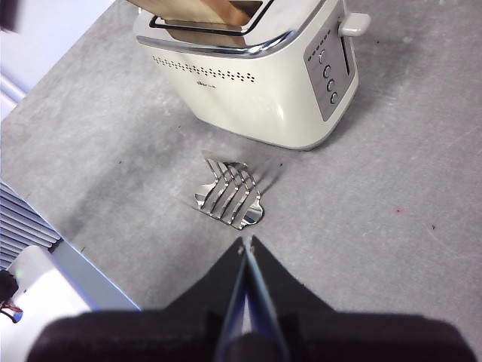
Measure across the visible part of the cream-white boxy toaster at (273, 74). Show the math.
Actual span ≈ 24.8 cm
Edge pixels: (164, 74), (357, 74)
Span in pixels = 357 - 164 = 193 px
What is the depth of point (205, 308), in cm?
8.0
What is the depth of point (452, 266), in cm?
32.3
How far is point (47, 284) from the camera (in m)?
0.51
